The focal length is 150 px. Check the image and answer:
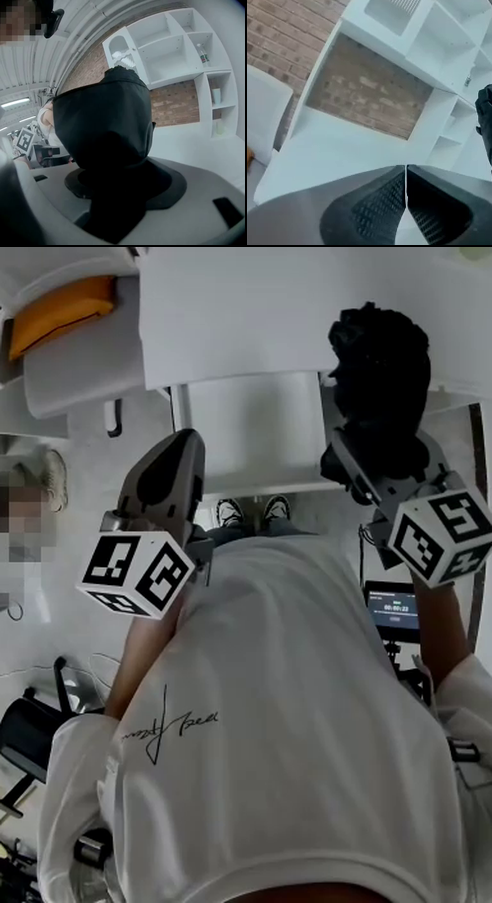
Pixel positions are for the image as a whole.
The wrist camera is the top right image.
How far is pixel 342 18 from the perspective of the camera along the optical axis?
462 mm

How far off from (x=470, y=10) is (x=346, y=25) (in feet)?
2.896

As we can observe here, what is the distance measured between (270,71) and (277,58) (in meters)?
0.078

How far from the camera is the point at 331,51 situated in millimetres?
780

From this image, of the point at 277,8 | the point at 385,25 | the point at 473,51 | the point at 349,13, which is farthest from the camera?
the point at 473,51

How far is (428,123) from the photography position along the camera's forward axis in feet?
2.966

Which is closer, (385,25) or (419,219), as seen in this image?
(419,219)

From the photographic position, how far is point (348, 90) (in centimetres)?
88.7

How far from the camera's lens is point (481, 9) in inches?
24.37

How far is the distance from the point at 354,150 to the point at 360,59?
507 millimetres

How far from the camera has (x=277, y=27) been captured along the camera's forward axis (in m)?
0.661

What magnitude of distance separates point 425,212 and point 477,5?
115.6cm

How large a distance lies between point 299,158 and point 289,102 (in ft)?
1.232

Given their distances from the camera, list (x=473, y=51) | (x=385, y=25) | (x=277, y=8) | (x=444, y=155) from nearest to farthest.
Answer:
(x=385, y=25)
(x=277, y=8)
(x=473, y=51)
(x=444, y=155)

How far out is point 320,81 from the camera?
0.830 metres

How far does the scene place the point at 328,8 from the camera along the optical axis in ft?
2.230

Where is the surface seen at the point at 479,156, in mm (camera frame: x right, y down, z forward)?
(893, 326, 1040)

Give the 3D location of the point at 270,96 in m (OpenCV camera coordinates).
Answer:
(-0.516, -0.115, 0.731)

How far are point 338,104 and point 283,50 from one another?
16.82 inches

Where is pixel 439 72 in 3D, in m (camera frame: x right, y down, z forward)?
(0.463, -0.331, 0.888)

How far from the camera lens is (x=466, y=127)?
2.985ft

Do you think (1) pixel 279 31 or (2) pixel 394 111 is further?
(2) pixel 394 111

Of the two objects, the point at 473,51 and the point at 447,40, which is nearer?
the point at 473,51
